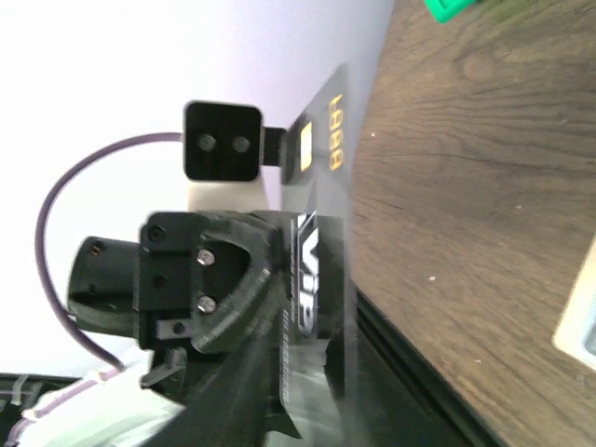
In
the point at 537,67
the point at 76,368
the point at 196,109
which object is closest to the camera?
the point at 196,109

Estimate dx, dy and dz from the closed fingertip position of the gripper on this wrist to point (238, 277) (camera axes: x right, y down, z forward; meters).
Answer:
(-0.028, -0.010, 0.071)

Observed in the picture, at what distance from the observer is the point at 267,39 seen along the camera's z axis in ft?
1.900

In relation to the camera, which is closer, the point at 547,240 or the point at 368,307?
the point at 547,240

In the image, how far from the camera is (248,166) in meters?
0.200

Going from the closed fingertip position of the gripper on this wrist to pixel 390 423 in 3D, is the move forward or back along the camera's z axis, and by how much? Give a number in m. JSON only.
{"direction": "back", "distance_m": 0.041}

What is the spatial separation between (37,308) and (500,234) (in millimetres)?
679

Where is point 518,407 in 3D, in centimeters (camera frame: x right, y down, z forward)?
(14.7, 12.2, 23.7)

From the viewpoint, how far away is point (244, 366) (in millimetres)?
73

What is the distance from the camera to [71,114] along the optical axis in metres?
0.541

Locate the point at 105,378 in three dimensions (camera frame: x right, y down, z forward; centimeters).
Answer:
(-17.4, 14.2, 32.9)

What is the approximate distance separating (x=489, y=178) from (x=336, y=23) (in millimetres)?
426

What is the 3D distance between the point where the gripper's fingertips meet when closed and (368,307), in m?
0.373

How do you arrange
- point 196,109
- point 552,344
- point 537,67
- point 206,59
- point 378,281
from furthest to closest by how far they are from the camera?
point 206,59 > point 378,281 > point 537,67 > point 552,344 > point 196,109

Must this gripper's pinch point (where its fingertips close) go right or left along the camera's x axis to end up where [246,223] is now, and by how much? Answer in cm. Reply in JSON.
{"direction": "left", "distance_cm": 2.0}

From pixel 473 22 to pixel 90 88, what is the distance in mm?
518

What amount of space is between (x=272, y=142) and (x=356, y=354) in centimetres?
14.9

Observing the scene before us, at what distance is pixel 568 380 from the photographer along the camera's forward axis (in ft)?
0.692

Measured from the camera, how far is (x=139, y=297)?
17.5cm

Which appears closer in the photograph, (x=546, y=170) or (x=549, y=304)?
(x=549, y=304)

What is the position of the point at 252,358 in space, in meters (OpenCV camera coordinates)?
(-0.009, 0.029, 0.078)

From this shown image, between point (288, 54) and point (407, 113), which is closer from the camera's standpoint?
point (407, 113)

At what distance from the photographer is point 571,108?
9.45 inches

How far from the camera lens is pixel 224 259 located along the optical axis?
16.6cm

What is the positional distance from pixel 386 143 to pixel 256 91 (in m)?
0.241

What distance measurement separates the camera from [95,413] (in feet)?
1.054

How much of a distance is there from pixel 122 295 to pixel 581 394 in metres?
0.280
